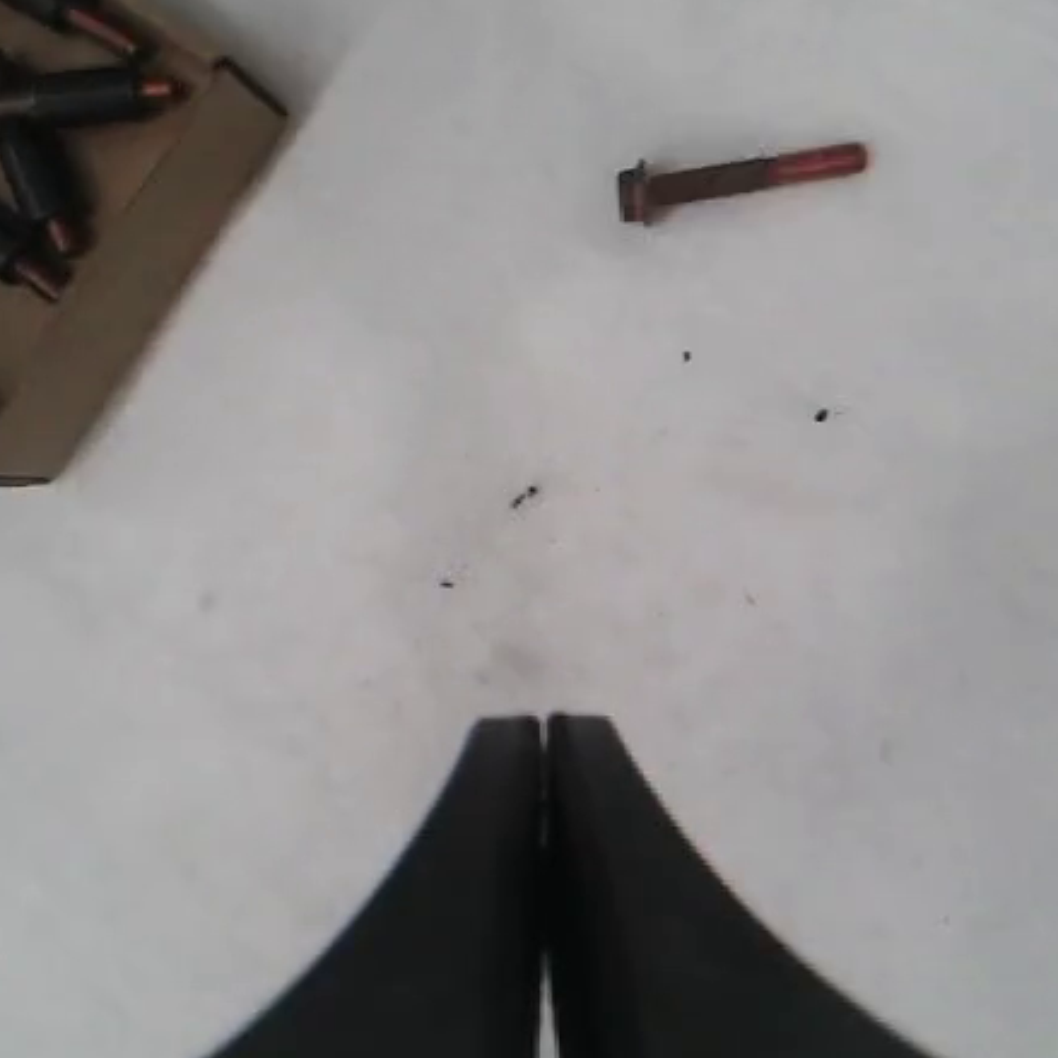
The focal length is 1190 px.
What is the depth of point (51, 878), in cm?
42.6
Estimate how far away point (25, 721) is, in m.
0.429
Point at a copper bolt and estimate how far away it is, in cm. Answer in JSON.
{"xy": [649, 194], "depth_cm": 38.6}
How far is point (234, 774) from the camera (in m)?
0.414
